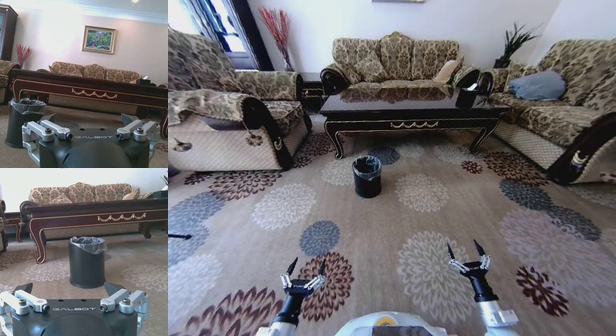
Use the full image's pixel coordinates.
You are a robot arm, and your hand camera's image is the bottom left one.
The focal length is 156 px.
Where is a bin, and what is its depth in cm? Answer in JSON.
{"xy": [86, 264], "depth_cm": 86.7}
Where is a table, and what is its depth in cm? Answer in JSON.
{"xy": [103, 217], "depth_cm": 139.4}
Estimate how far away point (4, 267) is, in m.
1.388
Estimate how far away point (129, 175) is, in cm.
335.5
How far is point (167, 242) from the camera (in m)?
1.915
